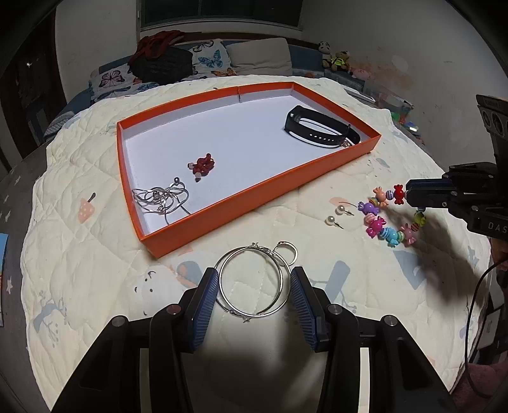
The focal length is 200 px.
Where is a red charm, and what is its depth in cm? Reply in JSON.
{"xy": [203, 165], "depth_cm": 17.3}
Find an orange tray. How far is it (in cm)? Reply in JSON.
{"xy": [254, 197], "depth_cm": 14.2}
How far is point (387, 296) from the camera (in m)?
0.12
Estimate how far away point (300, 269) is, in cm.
11.4
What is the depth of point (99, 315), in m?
0.09
